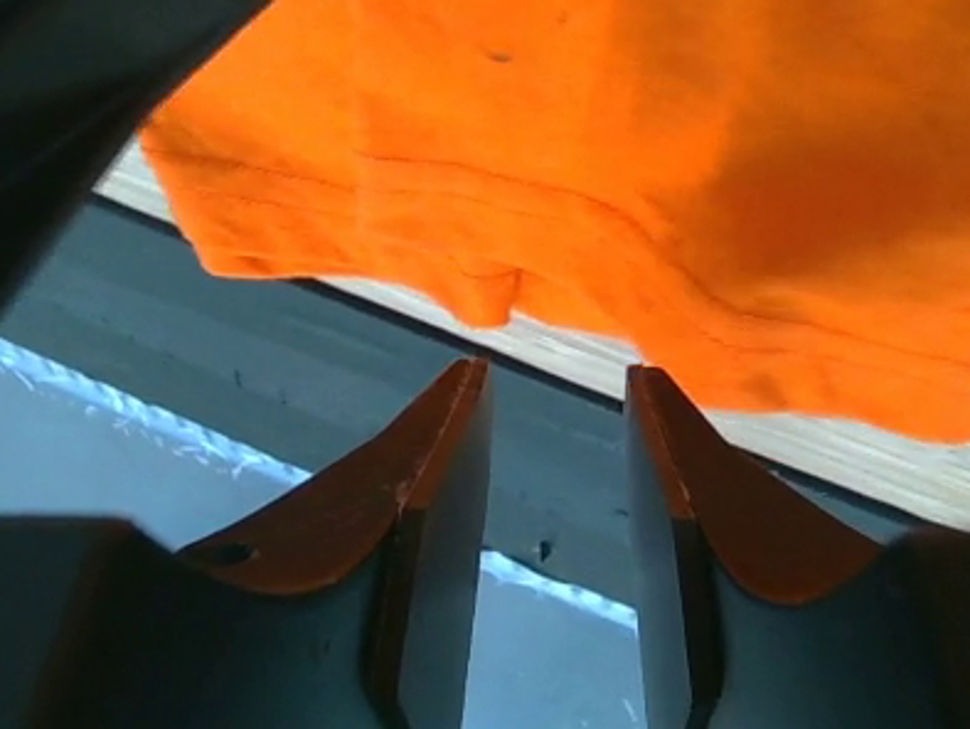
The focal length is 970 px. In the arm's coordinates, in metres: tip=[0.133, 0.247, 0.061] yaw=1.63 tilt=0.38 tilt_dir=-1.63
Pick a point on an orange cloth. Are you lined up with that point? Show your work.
Orange cloth: at (771, 30)
Where the gripper would land: (637, 210)
Error right in the picture ~ 0.017 m
Error up in the picture ~ 0.041 m
Picture right, in the arm's axes = (cos(yaw), sin(yaw)) = (cos(1.63), sin(1.63)) = (-0.059, 0.998)
Picture up, in the arm's axes = (-sin(yaw), cos(yaw)) = (-0.998, -0.059)
Move = error right * picture right + error up * picture up = 0.017 * (-0.059, 0.998) + 0.041 * (-0.998, -0.059) = (-0.042, 0.015) m
New position = tip + move = (0.133, 0.247) + (-0.042, 0.015) = (0.091, 0.262) m
Length of the move = sqrt((-0.042)**2 + 0.015**2) = 0.045 m
Lined up (within 0.02 m)? 0.045 >= 0.02, so no
